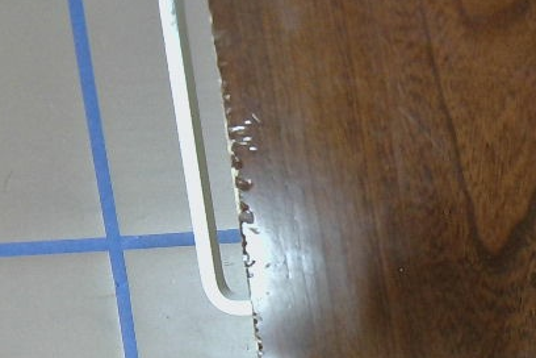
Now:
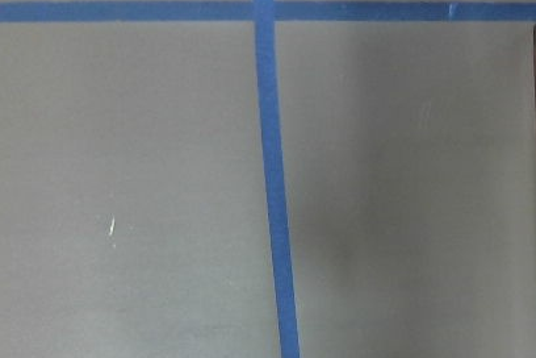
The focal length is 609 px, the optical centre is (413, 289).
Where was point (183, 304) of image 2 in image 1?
[19, 122]
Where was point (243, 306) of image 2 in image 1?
[62, 124]
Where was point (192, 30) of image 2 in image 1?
out of view
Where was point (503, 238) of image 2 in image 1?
hidden
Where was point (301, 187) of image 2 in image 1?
[99, 29]
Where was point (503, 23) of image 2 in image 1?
out of view
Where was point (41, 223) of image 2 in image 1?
out of view
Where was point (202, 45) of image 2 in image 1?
out of view
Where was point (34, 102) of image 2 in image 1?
out of view
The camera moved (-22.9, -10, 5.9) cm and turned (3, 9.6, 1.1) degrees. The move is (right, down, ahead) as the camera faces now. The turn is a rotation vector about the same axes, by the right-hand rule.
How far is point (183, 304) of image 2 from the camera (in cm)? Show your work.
In image 1: (19, 122)
Lens distortion: small
With the camera's turn undone = (19, 122) rotated by (-3, -9.6, -1.1) degrees = (-141, 145)
Shift in x = -141 - 183 = -324 px
Pixels from centre = -141 - 413 = -554 px
Depth = (focal length · move right - pixels from centre · move ahead) / shift = (609 · (-22.9) - (-554) · 5.9) / (-324) = (-13946.1 - (-3268.6)) / (-324) = -10677.5 / (-324) = 33.0 cm
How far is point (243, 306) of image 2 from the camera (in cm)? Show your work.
In image 1: (62, 124)
Lens distortion: small
With the camera's turn undone = (62, 124) rotated by (-3, -9.6, -1.1) degrees = (-87, 148)
Shift in x = -87 - 243 = -330 px
Pixels from centre = -87 - 413 = -500 px
Depth = (focal length · move right - pixels from centre · move ahead) / shift = (609 · (-22.9) - (-500) · 5.9) / (-330) = (-13946.1 - (-2950)) / (-330) = -10996.1 / (-330) = 33.3 cm
